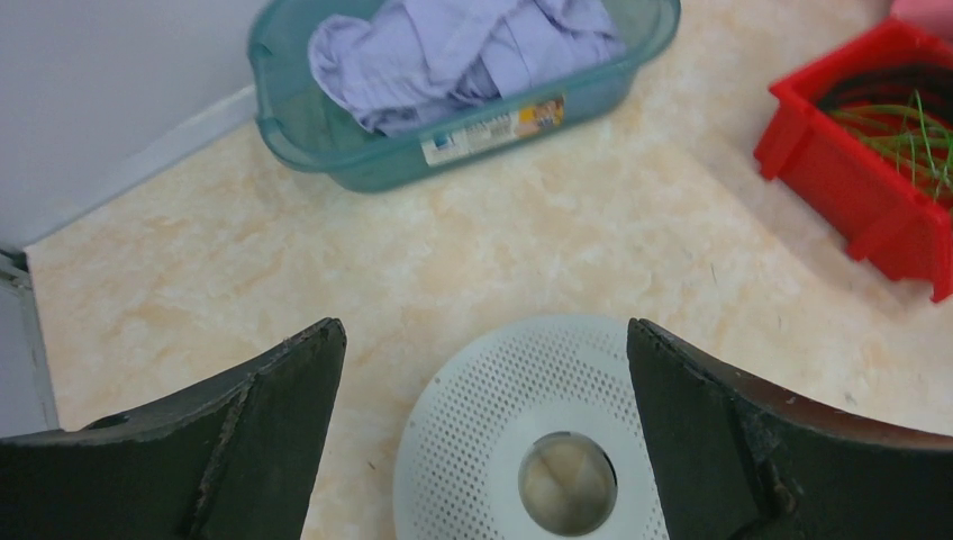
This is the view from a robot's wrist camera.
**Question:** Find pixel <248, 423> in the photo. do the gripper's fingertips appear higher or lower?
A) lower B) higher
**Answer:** B

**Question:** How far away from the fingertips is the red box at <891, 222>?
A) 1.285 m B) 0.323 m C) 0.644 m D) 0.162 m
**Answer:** B

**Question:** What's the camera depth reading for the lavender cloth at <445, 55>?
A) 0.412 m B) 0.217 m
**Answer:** A

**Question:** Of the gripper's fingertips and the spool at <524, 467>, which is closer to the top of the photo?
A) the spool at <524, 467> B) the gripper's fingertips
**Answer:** B

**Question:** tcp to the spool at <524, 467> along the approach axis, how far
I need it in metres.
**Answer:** 0.012 m

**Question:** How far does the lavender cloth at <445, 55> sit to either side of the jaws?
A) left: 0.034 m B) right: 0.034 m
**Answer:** A

